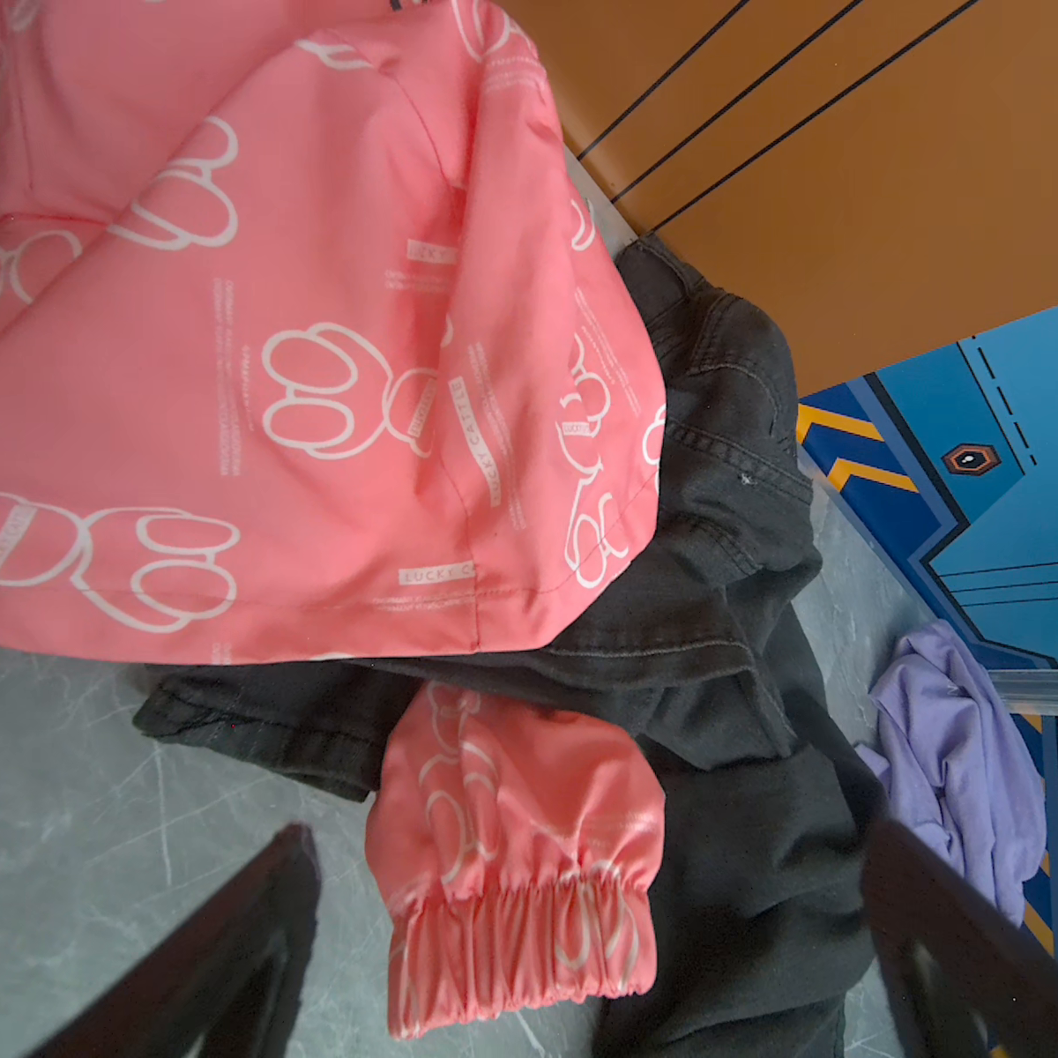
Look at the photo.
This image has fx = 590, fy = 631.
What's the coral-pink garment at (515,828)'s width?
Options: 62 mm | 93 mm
93 mm
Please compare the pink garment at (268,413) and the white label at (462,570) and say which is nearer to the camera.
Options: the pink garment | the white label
the pink garment
